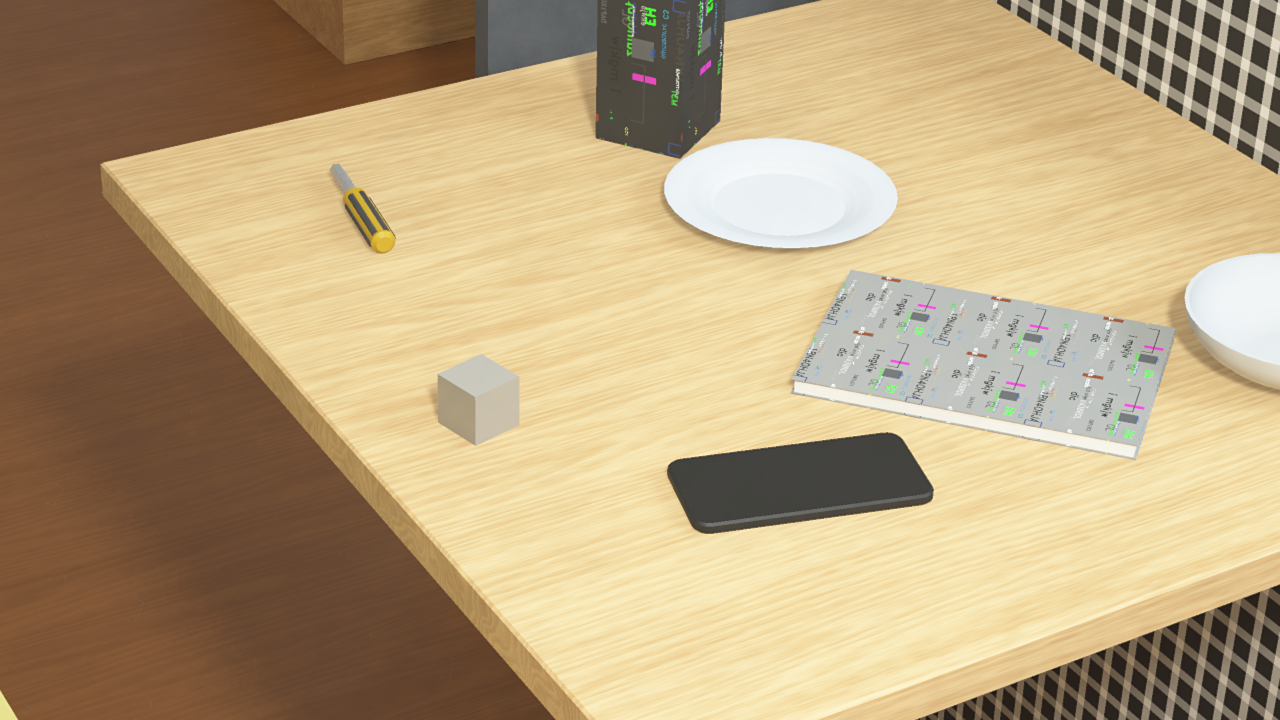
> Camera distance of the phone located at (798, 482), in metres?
1.65
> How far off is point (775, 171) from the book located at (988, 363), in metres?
0.30
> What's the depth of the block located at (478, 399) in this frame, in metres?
1.68
